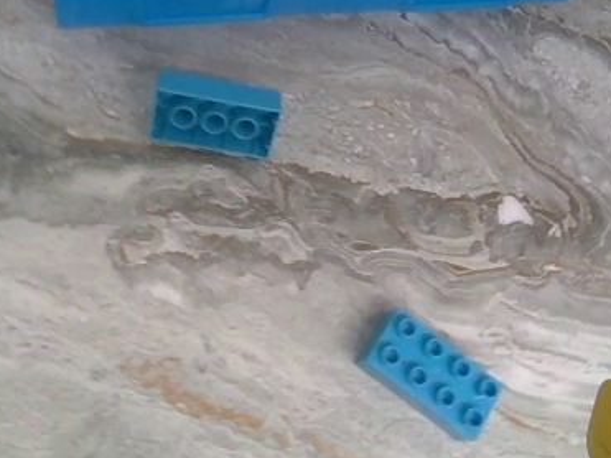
Q1. To widen the gap between the blue brick @ column 407, row 356 and the light blue lego @ column 228, row 117 by moving only the light blue lego @ column 228, row 117, should it be shoved right or left in the image?
A1. left

Q2. Using clock directions with 12 straight ahead, is the blue brick @ column 407, row 356 nearer 9 o'clock or 3 o'clock for someone in front of the camera facing it?
A2. 9 o'clock

